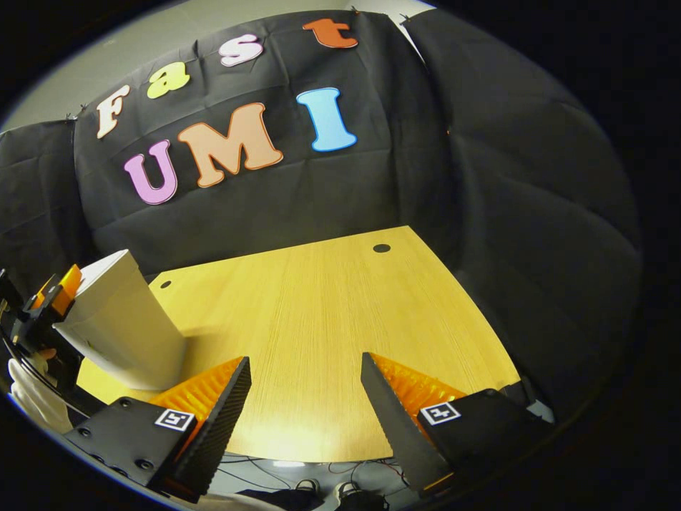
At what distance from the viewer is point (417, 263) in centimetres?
58.9

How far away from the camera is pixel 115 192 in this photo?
65.3cm

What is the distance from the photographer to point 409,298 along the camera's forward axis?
0.47 metres

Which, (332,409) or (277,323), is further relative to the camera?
(277,323)

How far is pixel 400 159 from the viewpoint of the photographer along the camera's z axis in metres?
0.76

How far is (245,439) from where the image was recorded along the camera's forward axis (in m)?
0.20

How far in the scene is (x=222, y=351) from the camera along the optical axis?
37.9cm

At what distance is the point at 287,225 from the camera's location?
83.9cm

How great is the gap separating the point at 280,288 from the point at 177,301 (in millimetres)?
348

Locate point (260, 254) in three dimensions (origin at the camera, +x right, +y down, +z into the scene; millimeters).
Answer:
(-288, -9, 816)

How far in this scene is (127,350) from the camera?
0.21 m

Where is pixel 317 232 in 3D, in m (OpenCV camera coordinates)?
(-0.082, -0.098, 0.859)

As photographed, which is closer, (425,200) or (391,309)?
(391,309)

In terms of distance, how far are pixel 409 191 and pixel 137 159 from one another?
1.11 m

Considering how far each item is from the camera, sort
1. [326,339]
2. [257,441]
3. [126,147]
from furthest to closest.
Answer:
1. [126,147]
2. [326,339]
3. [257,441]

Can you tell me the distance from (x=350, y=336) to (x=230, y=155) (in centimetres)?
77.1

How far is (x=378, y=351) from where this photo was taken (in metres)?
0.35

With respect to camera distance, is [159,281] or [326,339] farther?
[159,281]

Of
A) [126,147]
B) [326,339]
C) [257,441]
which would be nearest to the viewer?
[257,441]

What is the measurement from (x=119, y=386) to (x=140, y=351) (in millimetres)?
214

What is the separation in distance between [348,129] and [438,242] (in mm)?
597

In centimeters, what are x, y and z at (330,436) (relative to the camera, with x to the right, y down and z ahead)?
(0.3, 25.9, 21.7)

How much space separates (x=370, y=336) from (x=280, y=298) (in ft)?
0.81
